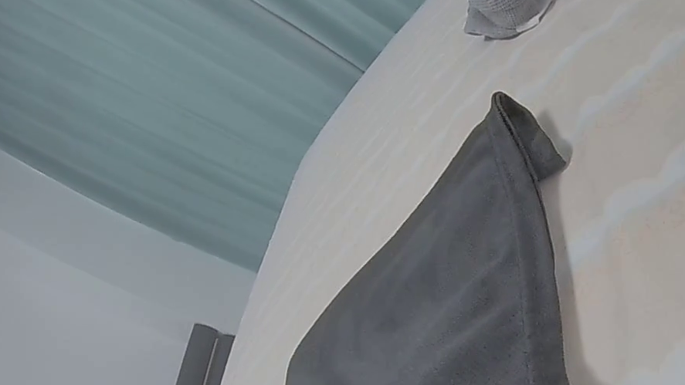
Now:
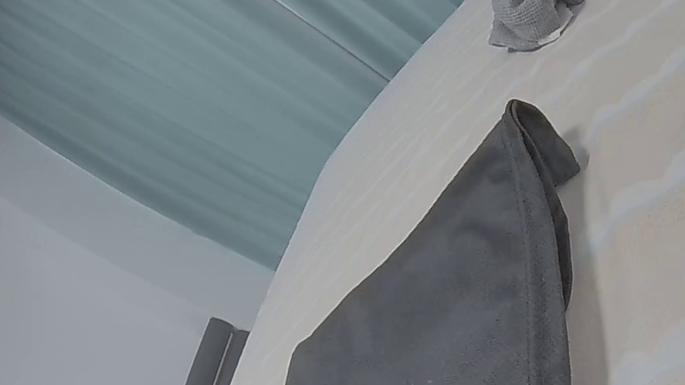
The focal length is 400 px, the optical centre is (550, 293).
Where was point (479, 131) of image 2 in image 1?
[460, 126]
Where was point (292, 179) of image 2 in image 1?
[269, 178]
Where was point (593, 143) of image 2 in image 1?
[581, 137]
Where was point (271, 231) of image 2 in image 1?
[250, 234]
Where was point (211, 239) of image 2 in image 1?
[190, 244]
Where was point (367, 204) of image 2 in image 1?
[347, 203]
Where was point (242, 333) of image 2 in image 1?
[227, 338]
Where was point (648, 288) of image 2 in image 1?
[650, 299]
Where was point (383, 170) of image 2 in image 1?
[361, 168]
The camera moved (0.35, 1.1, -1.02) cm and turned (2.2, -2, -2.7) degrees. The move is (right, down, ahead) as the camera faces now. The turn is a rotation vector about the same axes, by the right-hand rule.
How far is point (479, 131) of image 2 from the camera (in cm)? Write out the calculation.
In image 1: (460, 126)
Lens distortion: too large to triangulate
Depth ≈ 35.1 cm
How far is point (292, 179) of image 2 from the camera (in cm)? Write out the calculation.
In image 1: (269, 178)
Lens distortion: too large to triangulate
Depth ≈ 187.5 cm
